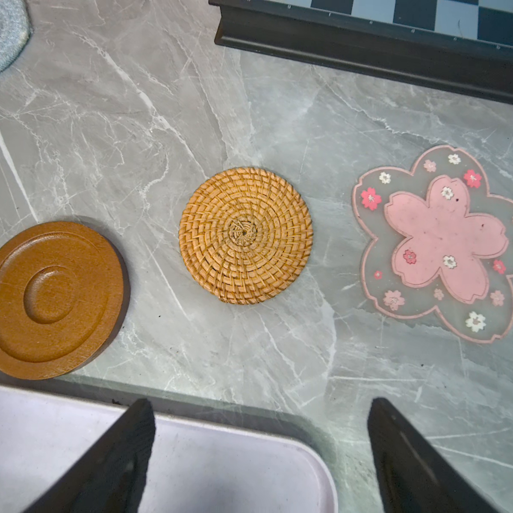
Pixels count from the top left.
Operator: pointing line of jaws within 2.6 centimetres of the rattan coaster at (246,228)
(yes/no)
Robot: Yes.
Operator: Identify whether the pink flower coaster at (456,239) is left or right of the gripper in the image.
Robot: Right.
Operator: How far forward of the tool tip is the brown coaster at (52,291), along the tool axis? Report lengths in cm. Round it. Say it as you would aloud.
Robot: Twelve centimetres.
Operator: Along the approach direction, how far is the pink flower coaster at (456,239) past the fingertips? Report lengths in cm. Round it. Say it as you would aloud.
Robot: Sixteen centimetres.
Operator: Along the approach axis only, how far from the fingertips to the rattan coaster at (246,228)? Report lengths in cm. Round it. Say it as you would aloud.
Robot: Sixteen centimetres.
